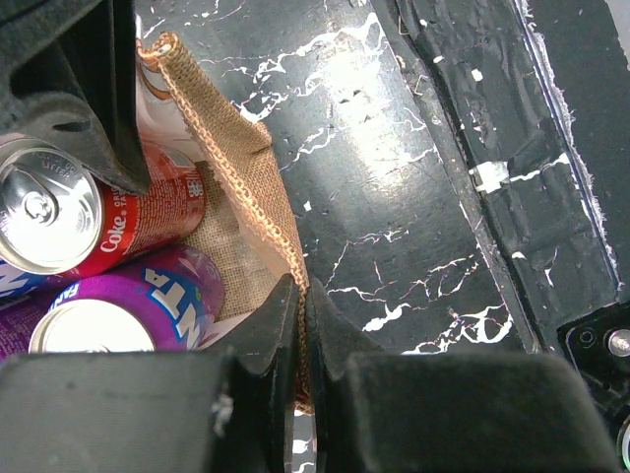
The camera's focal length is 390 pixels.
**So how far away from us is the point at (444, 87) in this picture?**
26.4 centimeters

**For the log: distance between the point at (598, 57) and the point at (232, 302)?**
29.7 centimeters

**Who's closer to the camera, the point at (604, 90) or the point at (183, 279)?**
the point at (183, 279)

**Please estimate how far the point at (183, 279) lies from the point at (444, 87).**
21.2 centimeters

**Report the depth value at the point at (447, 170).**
26.8 centimeters

